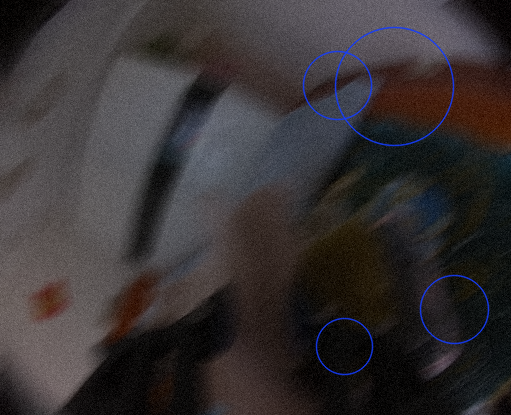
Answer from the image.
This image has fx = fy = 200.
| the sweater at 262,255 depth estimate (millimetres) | 113 |
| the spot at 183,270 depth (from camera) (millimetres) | 1416 |
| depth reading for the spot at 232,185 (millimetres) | 1617 |
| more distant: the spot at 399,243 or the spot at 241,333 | spot at 399,243 |
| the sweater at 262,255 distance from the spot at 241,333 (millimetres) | 46 |
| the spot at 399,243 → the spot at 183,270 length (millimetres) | 1477 |
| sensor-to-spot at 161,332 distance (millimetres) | 67 |
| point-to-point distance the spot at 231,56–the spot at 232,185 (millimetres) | 1867 |
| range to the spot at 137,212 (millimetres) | 1628 |
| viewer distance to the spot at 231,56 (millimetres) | 1824 |
